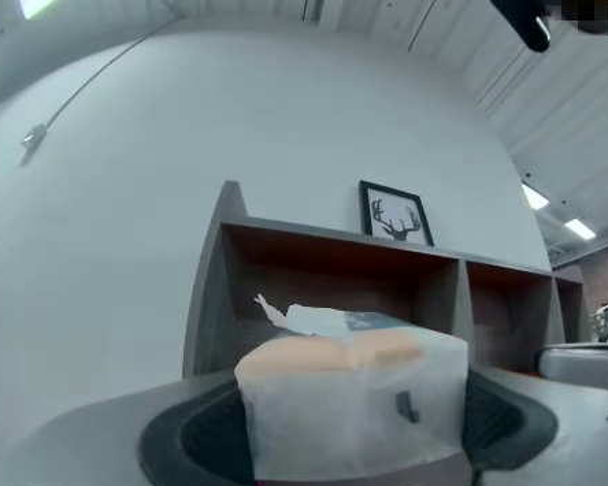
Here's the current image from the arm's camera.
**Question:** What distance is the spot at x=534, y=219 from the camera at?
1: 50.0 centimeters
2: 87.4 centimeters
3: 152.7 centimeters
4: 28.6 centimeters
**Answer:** 1: 50.0 centimeters

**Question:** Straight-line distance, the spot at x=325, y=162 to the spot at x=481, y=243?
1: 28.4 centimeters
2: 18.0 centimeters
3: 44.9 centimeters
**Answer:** 3: 44.9 centimeters

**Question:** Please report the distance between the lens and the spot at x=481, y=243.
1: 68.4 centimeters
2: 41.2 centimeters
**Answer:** 2: 41.2 centimeters

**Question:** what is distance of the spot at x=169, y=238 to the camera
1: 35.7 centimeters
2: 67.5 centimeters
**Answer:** 1: 35.7 centimeters

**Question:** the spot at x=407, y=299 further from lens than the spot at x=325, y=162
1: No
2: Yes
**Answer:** 1: No

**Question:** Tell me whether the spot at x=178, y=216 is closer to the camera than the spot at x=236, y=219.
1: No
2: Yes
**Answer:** 1: No

